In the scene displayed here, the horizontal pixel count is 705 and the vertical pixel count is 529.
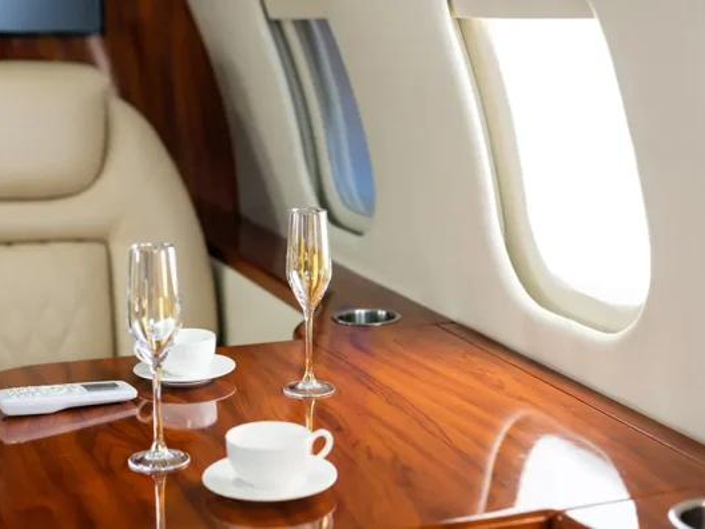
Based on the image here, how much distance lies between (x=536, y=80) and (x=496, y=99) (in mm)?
82

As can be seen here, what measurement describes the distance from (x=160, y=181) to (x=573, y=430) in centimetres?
136

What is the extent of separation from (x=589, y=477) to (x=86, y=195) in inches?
60.8

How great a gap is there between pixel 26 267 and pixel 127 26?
0.88 metres

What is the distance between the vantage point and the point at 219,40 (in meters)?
3.02

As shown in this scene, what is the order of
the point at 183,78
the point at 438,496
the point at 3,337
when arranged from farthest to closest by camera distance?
the point at 183,78 → the point at 3,337 → the point at 438,496

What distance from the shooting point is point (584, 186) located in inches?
76.4

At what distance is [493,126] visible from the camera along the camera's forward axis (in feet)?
6.77

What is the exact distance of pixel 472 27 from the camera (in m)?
2.00

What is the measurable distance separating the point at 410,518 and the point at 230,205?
218 cm

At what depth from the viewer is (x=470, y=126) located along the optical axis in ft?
6.63

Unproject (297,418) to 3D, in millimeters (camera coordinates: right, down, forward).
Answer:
(-79, 219, 1561)

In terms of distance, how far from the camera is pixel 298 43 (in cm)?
291

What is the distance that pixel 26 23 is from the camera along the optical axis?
2944 millimetres

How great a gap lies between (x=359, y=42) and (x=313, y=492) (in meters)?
1.26

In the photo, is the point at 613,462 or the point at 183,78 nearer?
the point at 613,462

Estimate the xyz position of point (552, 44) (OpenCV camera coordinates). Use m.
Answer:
(0.35, -0.38, 1.91)

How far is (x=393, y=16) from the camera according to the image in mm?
2088

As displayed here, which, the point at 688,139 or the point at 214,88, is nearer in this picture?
the point at 688,139

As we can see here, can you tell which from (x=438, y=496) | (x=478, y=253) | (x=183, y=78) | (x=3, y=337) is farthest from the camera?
(x=183, y=78)

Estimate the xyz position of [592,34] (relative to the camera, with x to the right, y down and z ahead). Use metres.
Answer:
(0.39, -0.37, 1.79)

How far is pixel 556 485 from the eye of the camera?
1360 mm

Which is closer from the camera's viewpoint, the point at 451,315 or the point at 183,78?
the point at 451,315
